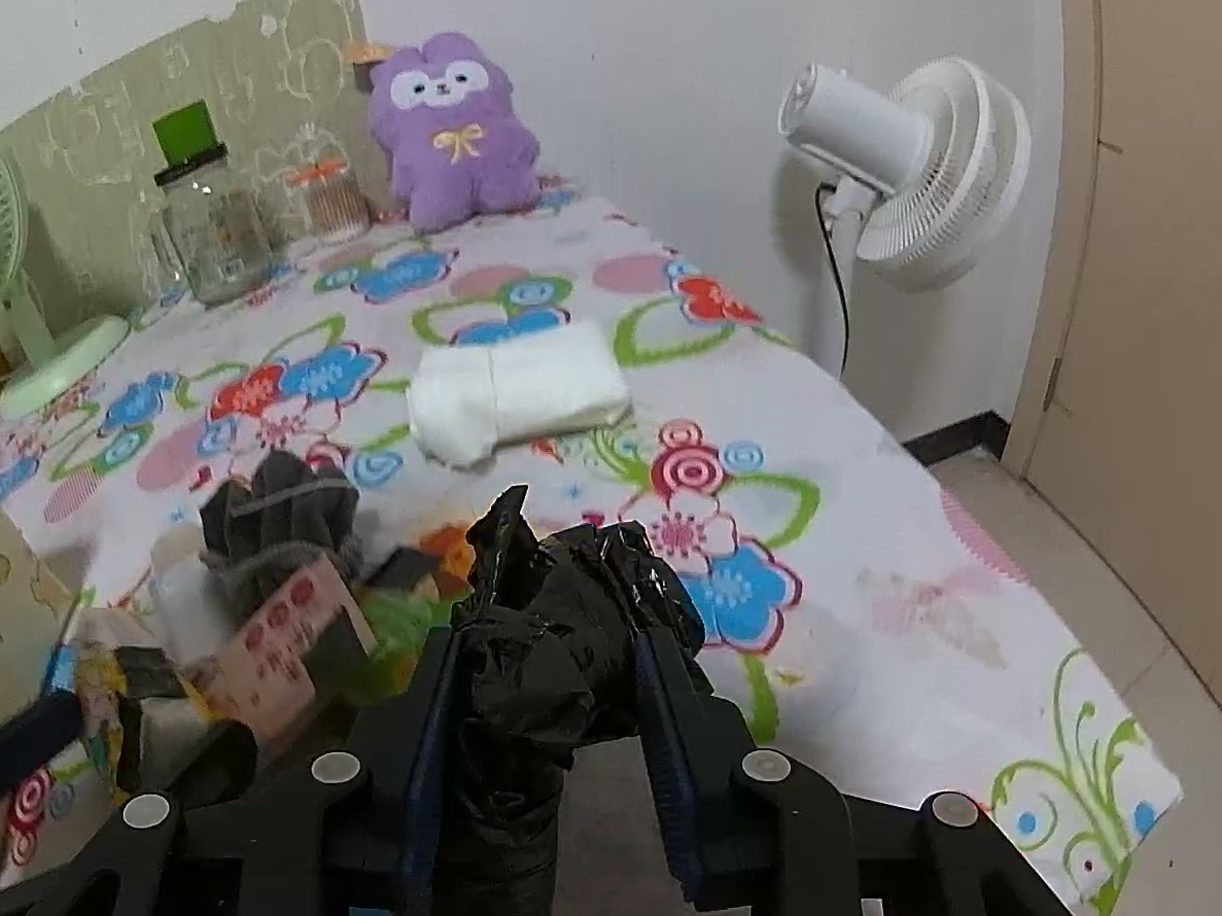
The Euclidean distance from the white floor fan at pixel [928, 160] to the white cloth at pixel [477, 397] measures 577 millimeters.
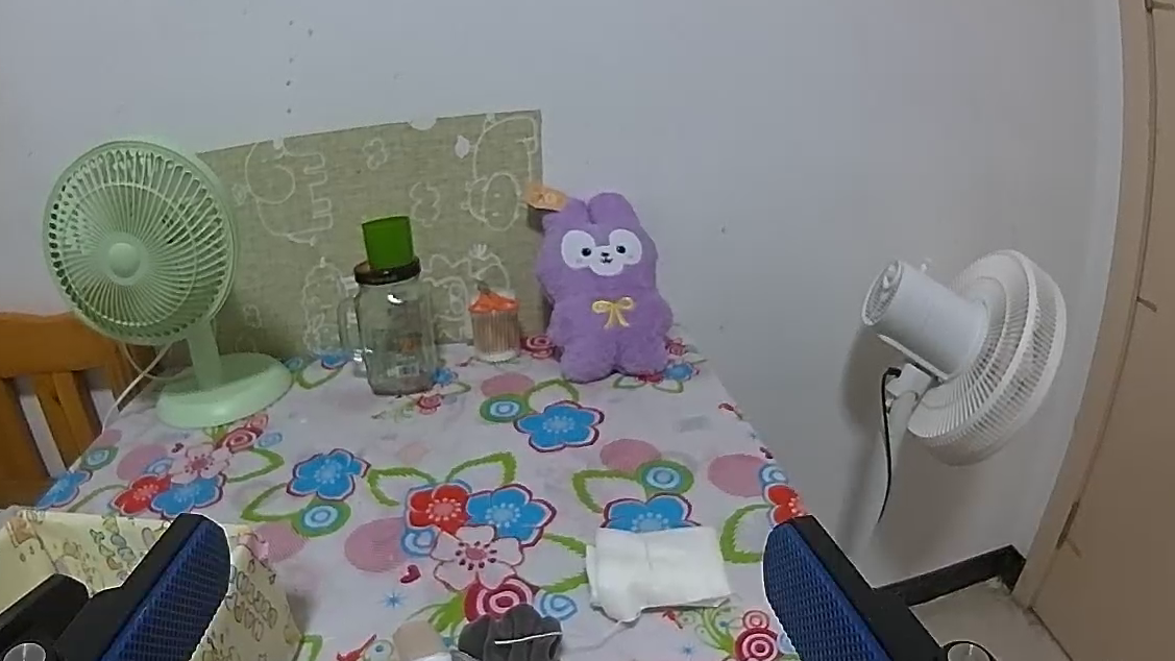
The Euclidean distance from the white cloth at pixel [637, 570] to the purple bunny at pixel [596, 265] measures 390 millimeters.
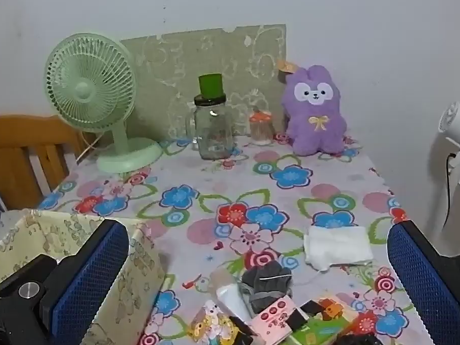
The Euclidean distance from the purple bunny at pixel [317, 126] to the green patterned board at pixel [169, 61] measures 408 millimeters.
